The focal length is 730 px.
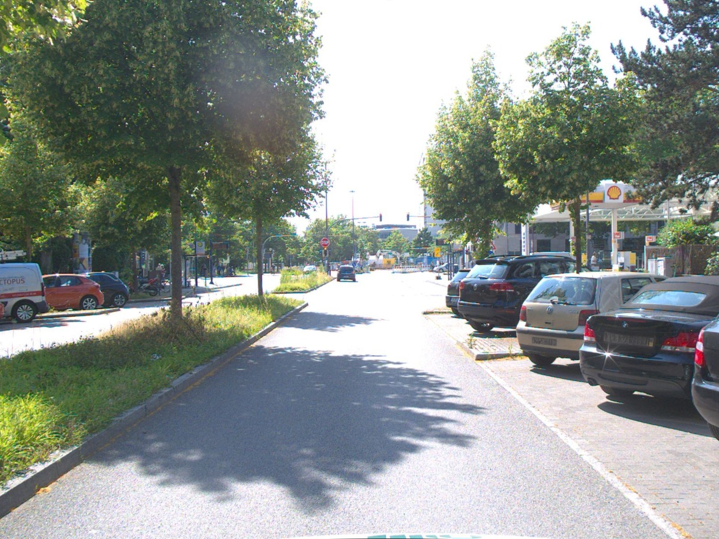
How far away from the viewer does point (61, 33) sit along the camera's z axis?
4153mm

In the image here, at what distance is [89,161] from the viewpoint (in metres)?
12.6

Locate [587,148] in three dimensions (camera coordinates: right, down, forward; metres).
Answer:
(4.46, -2.26, 14.02)

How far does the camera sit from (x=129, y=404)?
724cm

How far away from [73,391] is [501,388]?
508cm

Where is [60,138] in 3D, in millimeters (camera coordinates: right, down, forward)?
(-5483, -2288, 13513)

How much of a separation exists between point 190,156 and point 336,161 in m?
12.5

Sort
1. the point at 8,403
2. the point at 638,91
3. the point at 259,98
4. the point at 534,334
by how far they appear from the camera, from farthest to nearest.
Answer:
1. the point at 638,91
2. the point at 259,98
3. the point at 534,334
4. the point at 8,403

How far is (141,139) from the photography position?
1290cm

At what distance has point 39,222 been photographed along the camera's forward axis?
2567cm

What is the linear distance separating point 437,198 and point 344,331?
9670mm

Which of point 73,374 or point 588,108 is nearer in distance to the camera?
point 73,374

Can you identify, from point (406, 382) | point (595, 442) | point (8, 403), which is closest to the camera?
point (595, 442)

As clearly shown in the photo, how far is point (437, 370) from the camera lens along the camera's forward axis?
10.7 meters

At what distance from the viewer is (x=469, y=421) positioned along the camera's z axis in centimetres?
729

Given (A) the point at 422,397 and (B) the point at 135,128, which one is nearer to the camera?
(A) the point at 422,397

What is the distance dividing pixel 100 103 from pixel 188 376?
5090 millimetres

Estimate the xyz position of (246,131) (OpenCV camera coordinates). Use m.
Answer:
(-2.16, -2.52, 14.01)

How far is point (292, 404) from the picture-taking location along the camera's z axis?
819cm

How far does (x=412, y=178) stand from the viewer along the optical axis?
2544 cm

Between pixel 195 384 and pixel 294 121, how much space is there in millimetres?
5747

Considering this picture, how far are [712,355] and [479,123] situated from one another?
18.8 m

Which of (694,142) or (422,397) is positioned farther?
(694,142)
